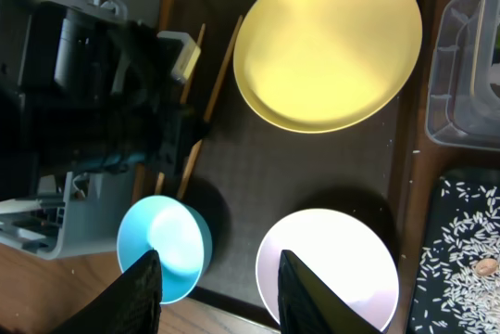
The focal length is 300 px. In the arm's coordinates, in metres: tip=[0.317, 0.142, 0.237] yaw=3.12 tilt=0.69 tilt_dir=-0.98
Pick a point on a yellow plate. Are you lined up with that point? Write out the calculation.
Yellow plate: pixel (324, 61)
Where the gripper would land, going straight down: (313, 227)
Gap right in the image: about 0.014 m
Gap up in the image: about 0.174 m
Image right, in the arm's axes = (cos(yaw), sin(yaw)) = (cos(3.12), sin(3.12)) = (-1.000, 0.022)
Image up, in the arm's axes = (-sin(yaw), cos(yaw)) = (-0.022, -1.000)
Move = gap right * image right + gap up * image up = 0.014 * (-1.000, 0.022) + 0.174 * (-0.022, -1.000) = (-0.018, -0.174) m
Goal = tip + move = (0.317, 0.142) + (-0.018, -0.174) = (0.299, -0.032) m
Distance to move = sqrt((-0.018)^2 + (-0.174)^2) = 0.175 m
Lined up (within 0.02 m)? 0.175 >= 0.02, so no
